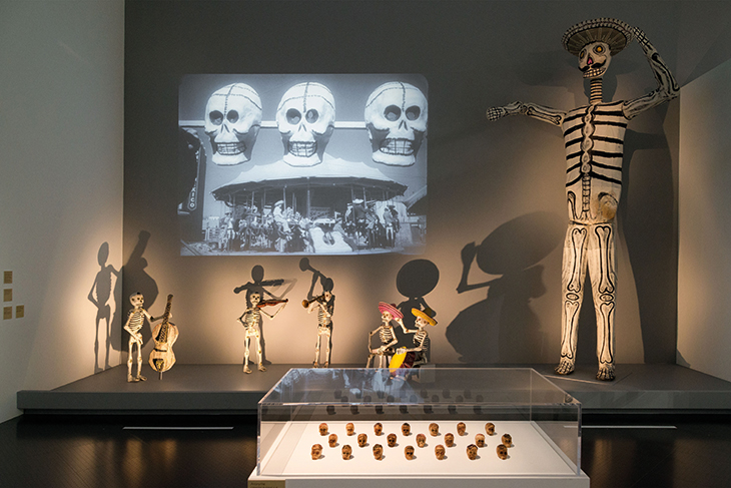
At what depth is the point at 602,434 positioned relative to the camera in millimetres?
2879

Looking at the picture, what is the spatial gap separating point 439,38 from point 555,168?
152cm

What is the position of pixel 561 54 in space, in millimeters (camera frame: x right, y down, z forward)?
(1697, -1641, 4043)

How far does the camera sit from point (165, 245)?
13.3 ft

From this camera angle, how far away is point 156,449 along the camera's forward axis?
8.63 ft

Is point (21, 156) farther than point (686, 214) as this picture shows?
No

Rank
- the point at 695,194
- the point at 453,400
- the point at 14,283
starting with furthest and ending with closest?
the point at 695,194
the point at 14,283
the point at 453,400

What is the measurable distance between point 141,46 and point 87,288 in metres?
2.14

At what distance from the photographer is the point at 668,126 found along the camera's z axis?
4.02 meters

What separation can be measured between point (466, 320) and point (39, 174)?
339 centimetres

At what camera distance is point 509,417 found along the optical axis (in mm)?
1948

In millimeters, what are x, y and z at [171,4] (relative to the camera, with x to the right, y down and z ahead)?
(-1706, -2107, 4105)

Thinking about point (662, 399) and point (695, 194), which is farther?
point (695, 194)

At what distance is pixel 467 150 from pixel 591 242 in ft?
4.23

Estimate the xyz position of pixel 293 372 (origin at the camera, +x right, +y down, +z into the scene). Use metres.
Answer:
(-0.36, 0.65, 2.37)

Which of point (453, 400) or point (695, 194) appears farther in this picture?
point (695, 194)

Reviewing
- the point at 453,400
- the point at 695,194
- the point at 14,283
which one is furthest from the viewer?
the point at 695,194

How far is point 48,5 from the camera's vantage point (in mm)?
3264

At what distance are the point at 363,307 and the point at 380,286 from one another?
9.0 inches

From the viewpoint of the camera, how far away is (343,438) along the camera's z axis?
6.66ft

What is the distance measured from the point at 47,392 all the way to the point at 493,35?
437 centimetres

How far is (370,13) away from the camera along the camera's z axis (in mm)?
4105

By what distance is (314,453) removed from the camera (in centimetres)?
193
